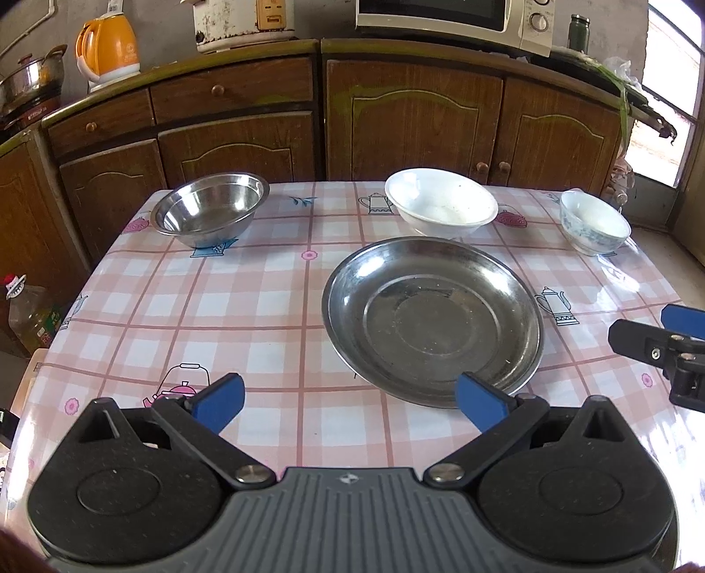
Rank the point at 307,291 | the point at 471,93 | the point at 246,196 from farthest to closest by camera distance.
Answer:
the point at 471,93, the point at 246,196, the point at 307,291

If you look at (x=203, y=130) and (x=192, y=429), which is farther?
(x=203, y=130)

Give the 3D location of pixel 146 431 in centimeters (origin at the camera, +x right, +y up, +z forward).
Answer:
(-6.3, -4.0, 8.1)

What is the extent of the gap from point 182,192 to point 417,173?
13.79 inches

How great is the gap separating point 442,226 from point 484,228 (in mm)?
124

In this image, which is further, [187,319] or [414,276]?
[414,276]

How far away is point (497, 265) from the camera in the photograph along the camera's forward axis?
0.339 metres

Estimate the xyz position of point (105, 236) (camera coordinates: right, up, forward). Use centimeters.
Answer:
(-71.6, 18.9, 75.6)

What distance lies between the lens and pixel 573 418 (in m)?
0.074

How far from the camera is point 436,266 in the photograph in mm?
363

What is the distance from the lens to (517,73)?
0.499 meters

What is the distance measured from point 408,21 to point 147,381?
2.545 ft

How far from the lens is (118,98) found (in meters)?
0.507

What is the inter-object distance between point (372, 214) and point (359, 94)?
1.014 ft

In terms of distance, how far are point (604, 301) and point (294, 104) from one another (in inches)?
25.85

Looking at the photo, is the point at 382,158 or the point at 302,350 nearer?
the point at 302,350

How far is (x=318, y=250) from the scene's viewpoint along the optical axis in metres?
0.398

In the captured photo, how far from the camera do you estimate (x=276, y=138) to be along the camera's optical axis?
63.4cm

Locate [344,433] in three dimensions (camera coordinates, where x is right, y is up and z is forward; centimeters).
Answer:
(-0.5, -10.2, 23.9)

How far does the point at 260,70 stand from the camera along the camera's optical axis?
52.2 centimetres

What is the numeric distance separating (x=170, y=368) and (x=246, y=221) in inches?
7.95

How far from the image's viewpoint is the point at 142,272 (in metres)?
0.367

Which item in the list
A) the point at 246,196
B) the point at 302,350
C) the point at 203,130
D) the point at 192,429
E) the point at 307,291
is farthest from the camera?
the point at 203,130
